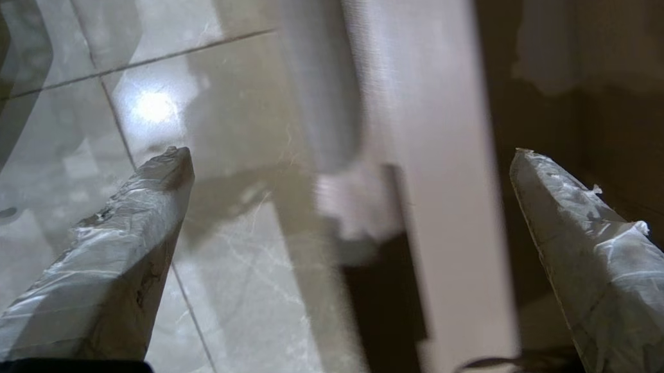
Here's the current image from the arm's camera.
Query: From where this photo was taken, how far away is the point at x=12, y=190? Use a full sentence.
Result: From the viewpoint of this photo, the point at x=12, y=190 is 52.1 cm away.
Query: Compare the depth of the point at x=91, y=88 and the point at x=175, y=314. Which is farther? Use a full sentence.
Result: Between the point at x=175, y=314 and the point at x=91, y=88, the one that lies farther from the camera is the point at x=175, y=314.
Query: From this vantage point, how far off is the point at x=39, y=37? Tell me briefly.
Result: The camera depth at the point at x=39, y=37 is 47.3 cm.
